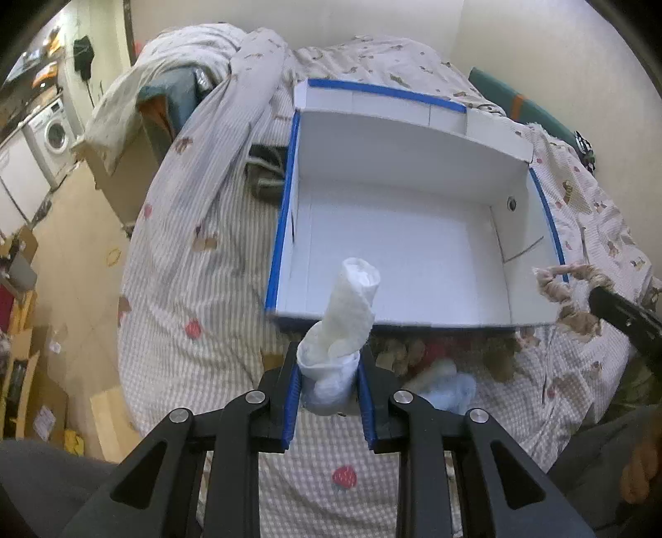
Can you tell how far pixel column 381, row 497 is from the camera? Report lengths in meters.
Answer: 0.175
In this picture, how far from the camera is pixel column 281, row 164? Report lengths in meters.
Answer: 0.382
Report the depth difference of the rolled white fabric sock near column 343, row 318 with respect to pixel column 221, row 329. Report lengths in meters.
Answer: -0.168
